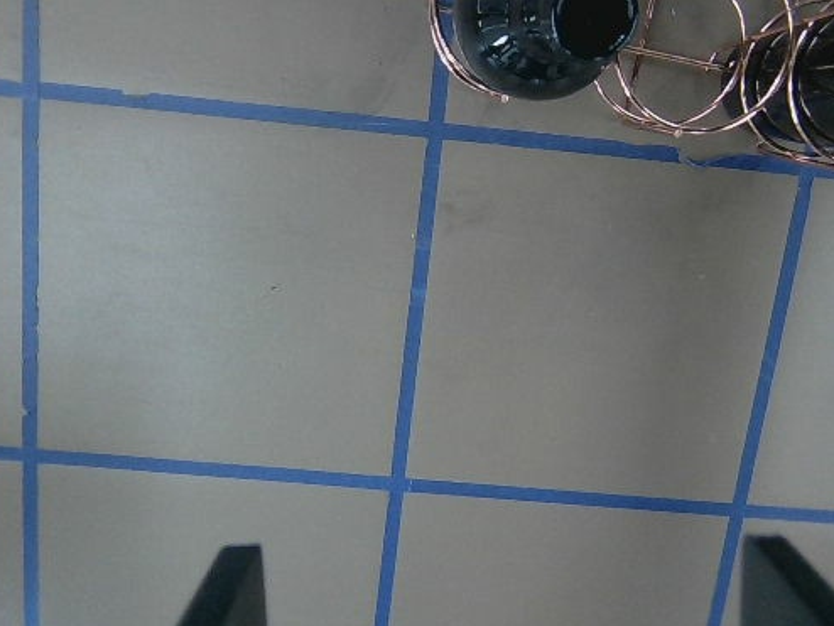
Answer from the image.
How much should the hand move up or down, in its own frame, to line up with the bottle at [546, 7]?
12.6 cm up.
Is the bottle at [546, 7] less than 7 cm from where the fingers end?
Nope.
